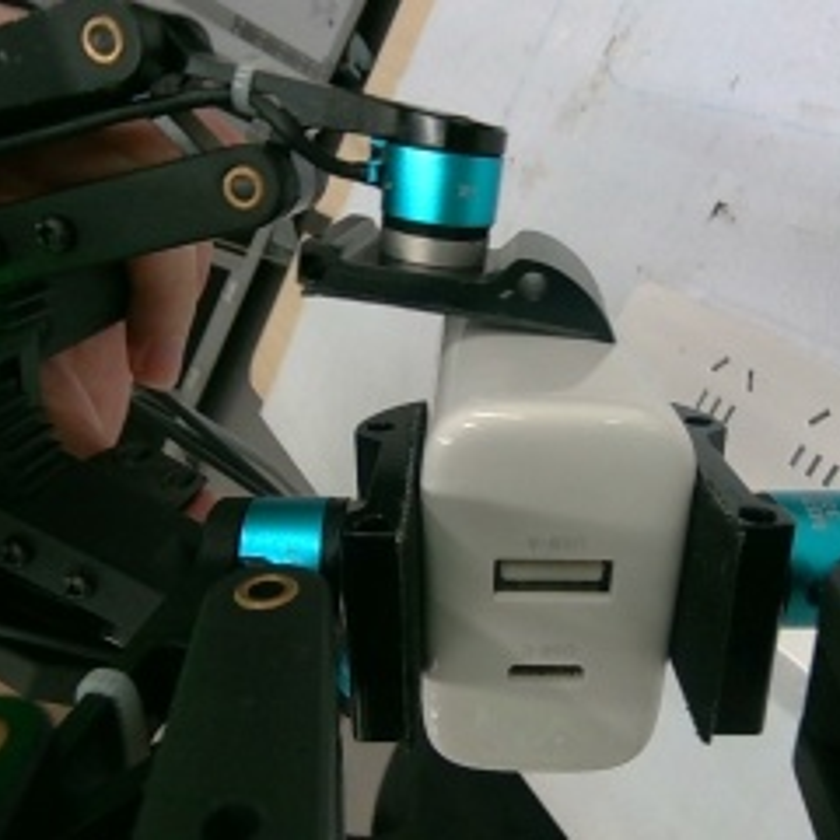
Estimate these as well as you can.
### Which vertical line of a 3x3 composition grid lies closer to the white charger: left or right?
right

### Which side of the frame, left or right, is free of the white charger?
left

